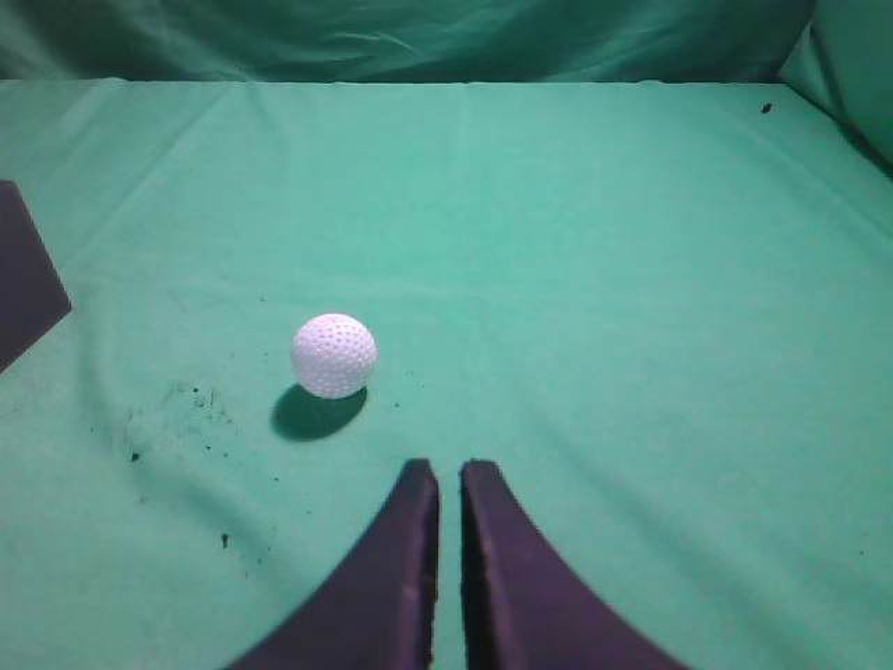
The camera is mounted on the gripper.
How about the ball, does it exceed 0.08m across? No.
